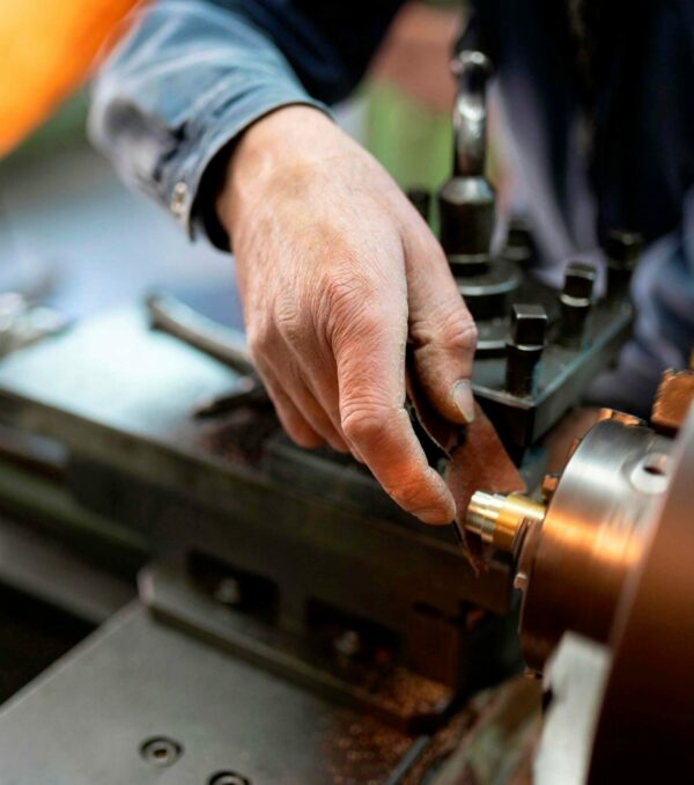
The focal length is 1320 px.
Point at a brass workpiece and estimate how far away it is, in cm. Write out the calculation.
Position in the image: (501, 516)
Endpoints: (465, 521), (545, 511)
Size in the image = sqrt((545 - 465)^2 + (521 - 511)^2) = 81 px
Actual size ≈ 3.2 cm
Depth = focal length * actual size / size in the image = 1320 * 3.2 / 81 = 52.1 cm
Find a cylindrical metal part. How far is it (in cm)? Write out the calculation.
Position in the image: (591, 534)
Endpoints: (533, 666), (640, 425)
Size in the image = sqrt((640 - 533)^2 + (666 - 425)^2) = 264 px
Actual size ≈ 9.4 cm
Depth = focal length * actual size / size in the image = 1320 * 9.4 / 264 = 47.0 cm
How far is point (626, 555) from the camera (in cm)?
45.8
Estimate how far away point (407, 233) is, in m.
0.60
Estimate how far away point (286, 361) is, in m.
0.59
